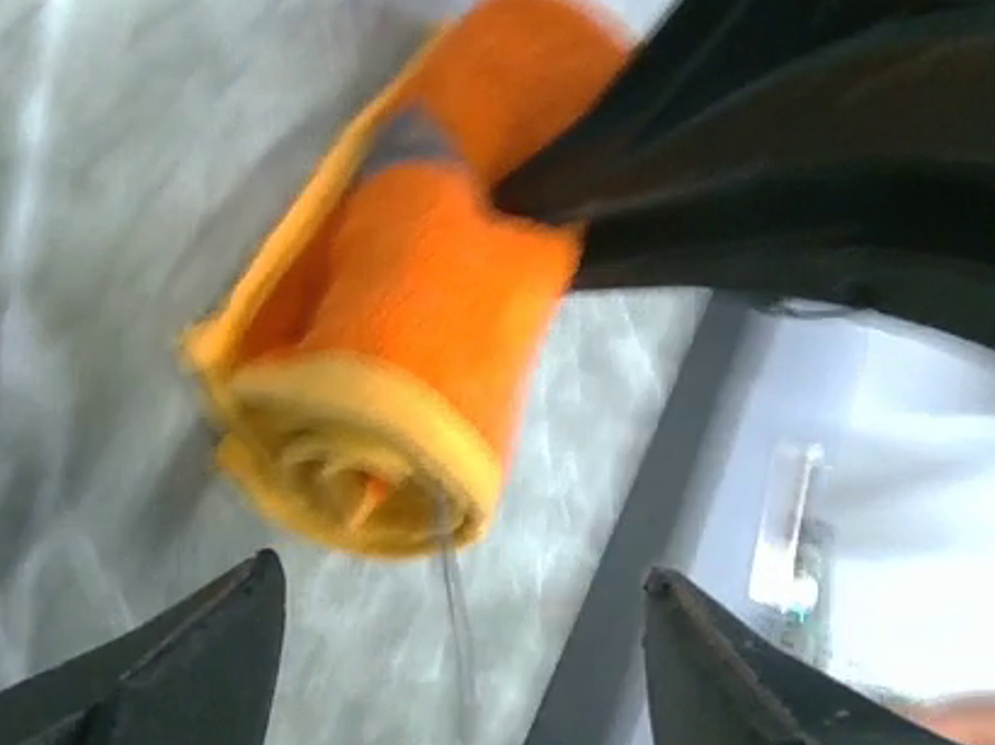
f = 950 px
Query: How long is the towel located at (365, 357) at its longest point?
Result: Roughly 123 mm
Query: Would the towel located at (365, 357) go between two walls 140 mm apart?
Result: Yes
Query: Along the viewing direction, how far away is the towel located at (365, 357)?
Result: Roughly 165 mm
